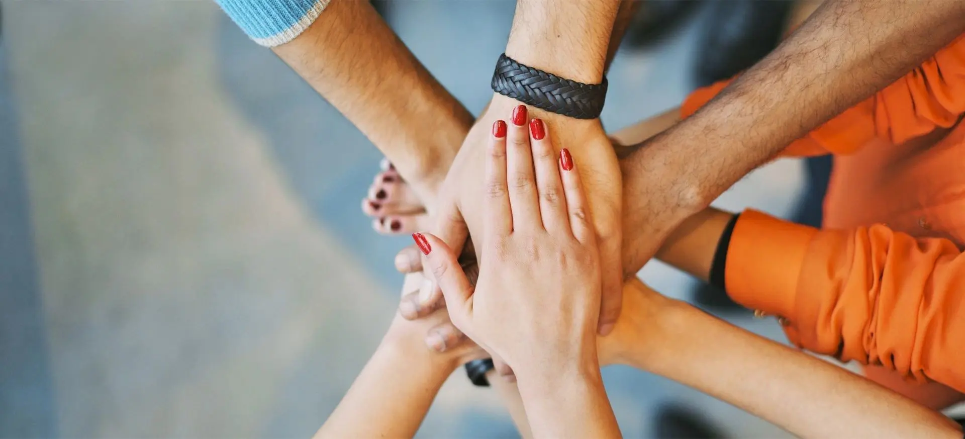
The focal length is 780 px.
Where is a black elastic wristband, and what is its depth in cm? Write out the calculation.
Location: (548, 90)
Opposite edges: (492, 73), (602, 106)
Span in pixels = √((602 - 492)² + (106 - 73)²) = 115 px
True span ≈ 7.0 cm
Distance = focal length · true span / span in pixels = 780 · 7.0 / 115 = 47.5 cm
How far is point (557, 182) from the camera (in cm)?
47.7
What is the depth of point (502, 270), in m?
0.466
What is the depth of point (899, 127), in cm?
52.0
